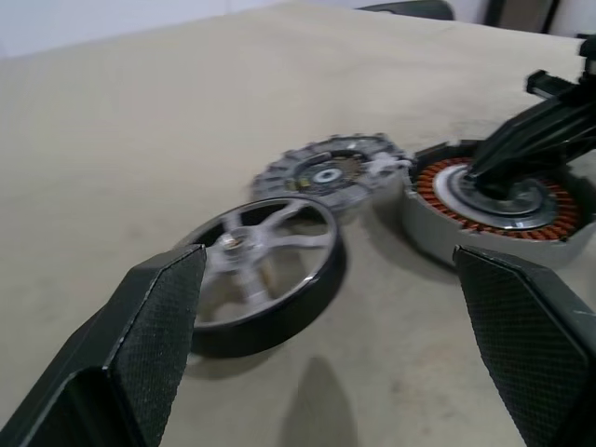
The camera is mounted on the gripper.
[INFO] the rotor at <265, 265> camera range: 142 mm
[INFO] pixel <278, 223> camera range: 157 mm
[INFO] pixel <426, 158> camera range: 214 mm
